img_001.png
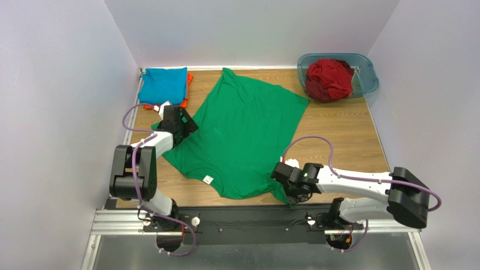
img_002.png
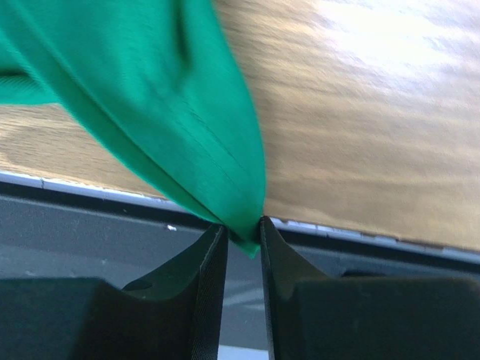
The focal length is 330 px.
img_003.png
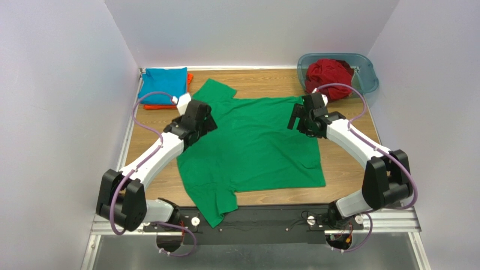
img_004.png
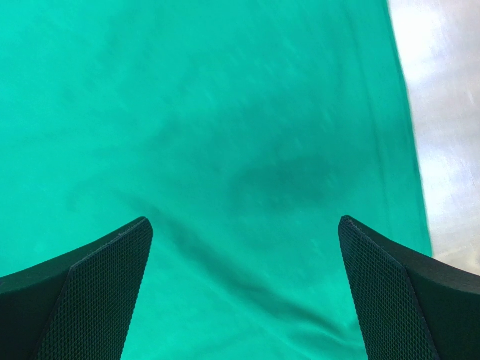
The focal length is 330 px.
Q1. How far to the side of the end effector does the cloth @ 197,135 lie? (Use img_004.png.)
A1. 0.035 m left

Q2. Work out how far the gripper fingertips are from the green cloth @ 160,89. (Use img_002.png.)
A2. 0.069 m

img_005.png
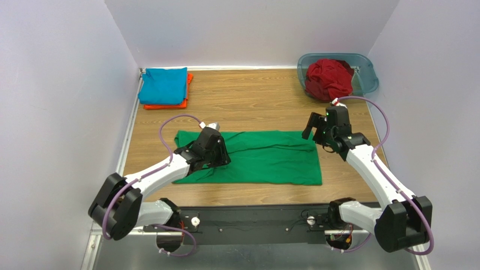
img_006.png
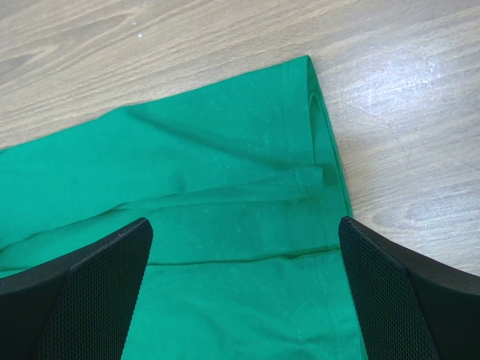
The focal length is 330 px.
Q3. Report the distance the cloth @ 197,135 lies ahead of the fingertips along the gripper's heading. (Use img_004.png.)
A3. 0.093 m

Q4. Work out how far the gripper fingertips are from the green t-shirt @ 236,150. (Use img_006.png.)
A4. 0.122 m

